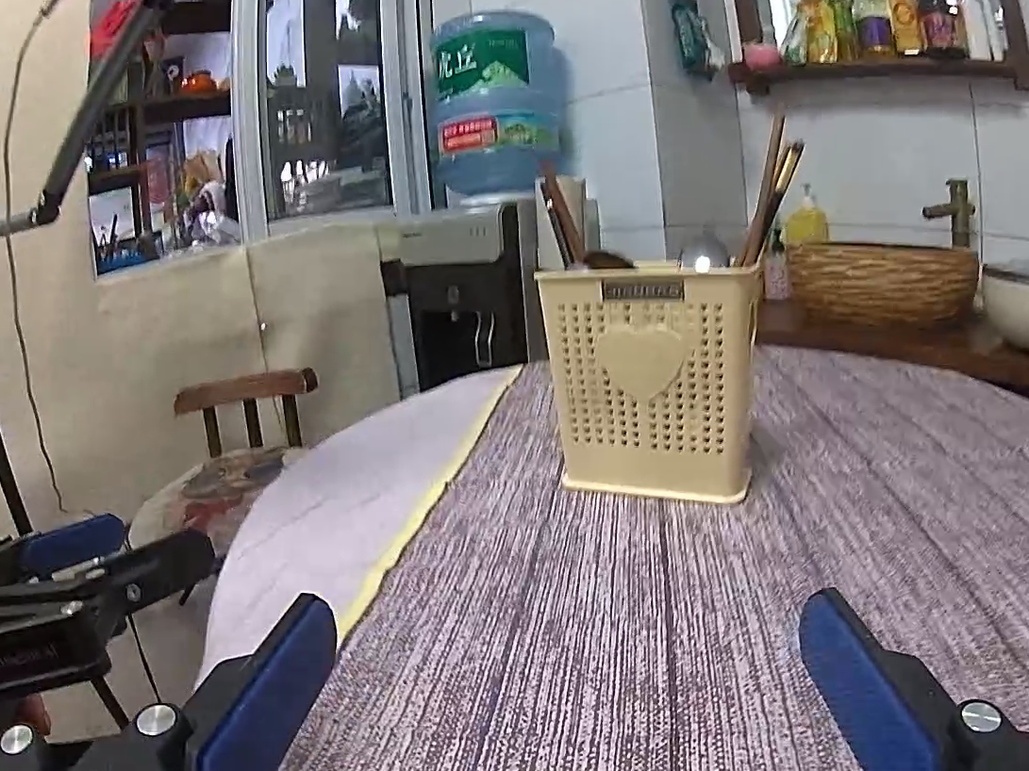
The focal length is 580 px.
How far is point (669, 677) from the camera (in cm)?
23.1
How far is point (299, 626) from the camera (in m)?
0.094
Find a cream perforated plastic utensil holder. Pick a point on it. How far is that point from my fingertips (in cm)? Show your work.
Where the fingertips would meet: at (570, 589), depth ~ 12.9 cm
Cream perforated plastic utensil holder: at (651, 350), depth ~ 35.7 cm
Forward = object depth - fingertip depth = 35.7 - 12.9 = 22.8 cm
Right of the fingertips ~ 5.2 cm
Down from the fingertips ~ -8.6 cm
Total distance = sqrt(forward**2 + right**2 + down**2) = sqrt(22.8**2 + 5.2**2 + (-8.6)**2) = 24.9 cm
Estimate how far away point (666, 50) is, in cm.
99.4
